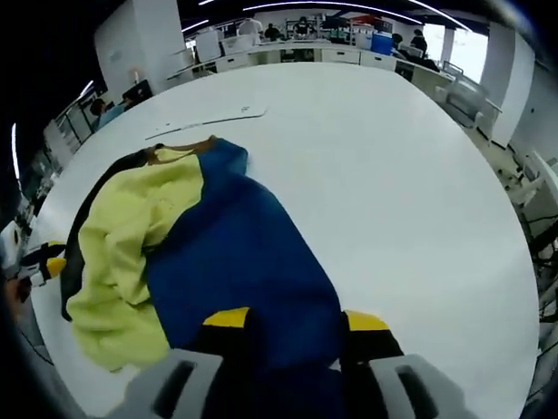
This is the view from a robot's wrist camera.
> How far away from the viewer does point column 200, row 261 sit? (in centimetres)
It's about 13.1 cm away.
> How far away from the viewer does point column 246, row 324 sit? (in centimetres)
It's about 8.6 cm away.
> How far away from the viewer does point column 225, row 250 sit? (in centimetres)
It's about 13.6 cm away.
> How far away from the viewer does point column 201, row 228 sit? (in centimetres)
It's about 15.0 cm away.
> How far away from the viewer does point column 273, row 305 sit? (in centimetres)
It's about 10.8 cm away.
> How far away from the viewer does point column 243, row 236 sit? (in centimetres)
It's about 14.2 cm away.
